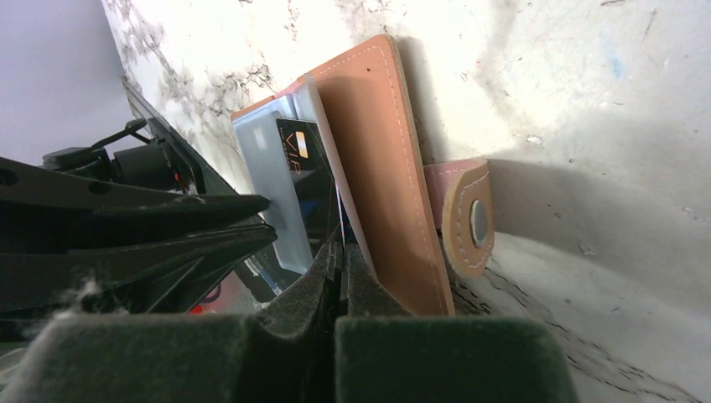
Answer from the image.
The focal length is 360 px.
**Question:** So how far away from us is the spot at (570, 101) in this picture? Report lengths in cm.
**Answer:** roughly 7.8cm

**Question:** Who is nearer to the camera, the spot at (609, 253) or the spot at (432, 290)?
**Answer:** the spot at (609, 253)

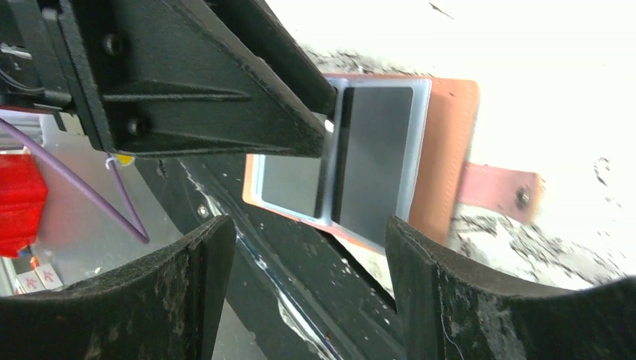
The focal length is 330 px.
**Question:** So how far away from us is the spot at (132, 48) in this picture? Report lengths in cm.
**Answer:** roughly 11.1cm

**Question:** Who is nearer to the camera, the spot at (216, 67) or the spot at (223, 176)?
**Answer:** the spot at (216, 67)

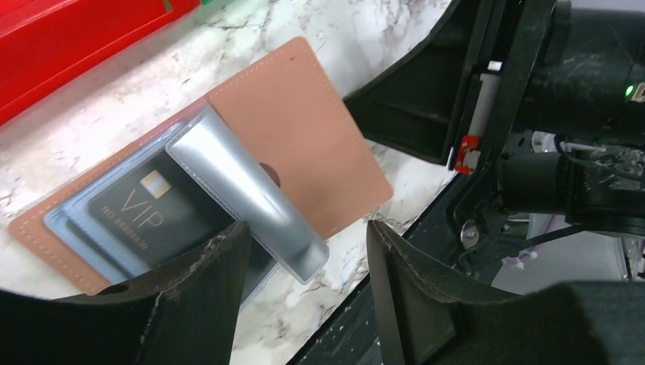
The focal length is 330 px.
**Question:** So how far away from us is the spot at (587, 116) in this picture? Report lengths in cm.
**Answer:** roughly 14.0cm

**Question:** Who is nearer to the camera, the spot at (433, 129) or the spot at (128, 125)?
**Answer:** the spot at (128, 125)

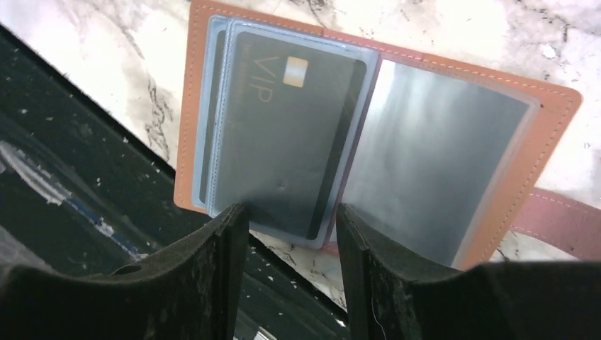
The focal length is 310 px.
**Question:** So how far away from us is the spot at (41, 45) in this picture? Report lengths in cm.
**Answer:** roughly 16.4cm

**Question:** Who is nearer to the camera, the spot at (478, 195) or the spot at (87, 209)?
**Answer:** the spot at (478, 195)

